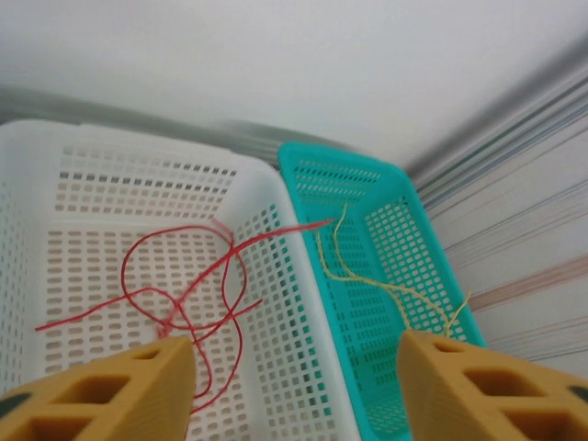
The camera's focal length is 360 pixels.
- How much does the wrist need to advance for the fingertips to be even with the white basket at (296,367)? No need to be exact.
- Approximately 18 centimeters.
